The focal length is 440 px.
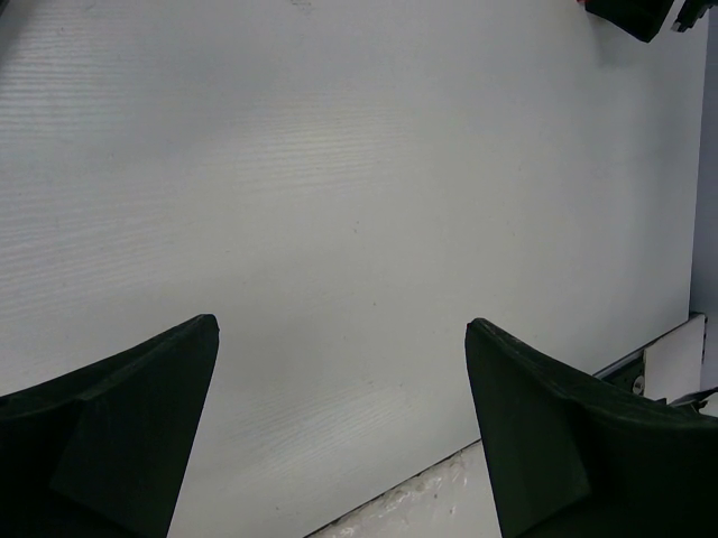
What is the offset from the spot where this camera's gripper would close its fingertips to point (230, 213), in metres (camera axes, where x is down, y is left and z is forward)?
(-0.062, 0.083, 0.162)

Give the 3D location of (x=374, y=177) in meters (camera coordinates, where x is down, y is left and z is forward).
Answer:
(-0.082, -0.016, 0.366)

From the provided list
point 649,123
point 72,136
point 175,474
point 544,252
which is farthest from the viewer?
point 649,123

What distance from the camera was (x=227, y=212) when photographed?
31.0cm

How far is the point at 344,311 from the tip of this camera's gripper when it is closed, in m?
0.223

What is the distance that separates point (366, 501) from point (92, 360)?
0.280 meters

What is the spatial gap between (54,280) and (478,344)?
0.257 meters

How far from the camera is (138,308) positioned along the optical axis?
0.953 ft

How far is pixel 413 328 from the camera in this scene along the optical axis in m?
0.413

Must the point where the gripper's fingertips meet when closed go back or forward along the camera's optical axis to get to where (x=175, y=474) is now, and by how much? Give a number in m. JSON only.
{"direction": "back", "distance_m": 0.033}

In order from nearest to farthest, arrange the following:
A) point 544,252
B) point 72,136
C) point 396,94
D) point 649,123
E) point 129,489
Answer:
point 129,489
point 72,136
point 396,94
point 544,252
point 649,123

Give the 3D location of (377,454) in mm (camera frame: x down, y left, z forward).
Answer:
(170, -22, 416)

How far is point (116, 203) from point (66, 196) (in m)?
0.027

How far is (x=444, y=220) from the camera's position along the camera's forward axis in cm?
41.2

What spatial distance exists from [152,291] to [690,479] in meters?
0.299

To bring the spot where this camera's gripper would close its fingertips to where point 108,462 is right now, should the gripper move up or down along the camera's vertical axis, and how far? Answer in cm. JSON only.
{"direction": "down", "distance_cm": 1.9}

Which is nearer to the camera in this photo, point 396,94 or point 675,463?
point 675,463

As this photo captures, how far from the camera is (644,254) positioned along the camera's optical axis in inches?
23.71

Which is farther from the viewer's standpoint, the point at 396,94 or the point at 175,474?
the point at 396,94

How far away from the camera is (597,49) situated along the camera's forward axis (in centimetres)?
48.5

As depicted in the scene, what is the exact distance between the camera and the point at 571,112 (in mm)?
479

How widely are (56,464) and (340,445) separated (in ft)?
1.138

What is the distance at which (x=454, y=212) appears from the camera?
1.367ft

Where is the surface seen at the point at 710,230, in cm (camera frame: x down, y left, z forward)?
(-7.3, -56.6, 68.8)

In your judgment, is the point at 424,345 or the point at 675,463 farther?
the point at 424,345

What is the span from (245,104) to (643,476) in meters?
0.309

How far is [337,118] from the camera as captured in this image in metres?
0.341
